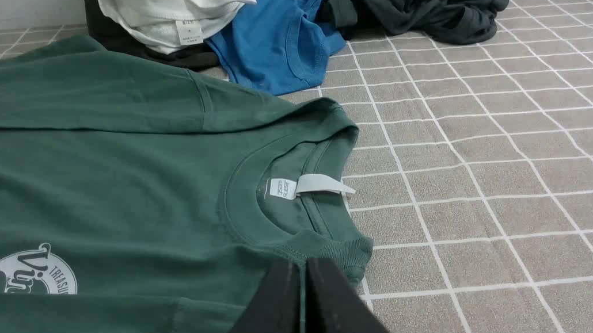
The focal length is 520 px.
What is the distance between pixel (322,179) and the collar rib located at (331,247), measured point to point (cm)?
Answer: 7.7
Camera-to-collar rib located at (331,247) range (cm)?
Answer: 34.0
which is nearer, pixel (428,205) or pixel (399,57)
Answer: pixel (428,205)
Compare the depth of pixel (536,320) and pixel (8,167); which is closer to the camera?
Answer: pixel (536,320)
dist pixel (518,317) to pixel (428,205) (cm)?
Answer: 10.3
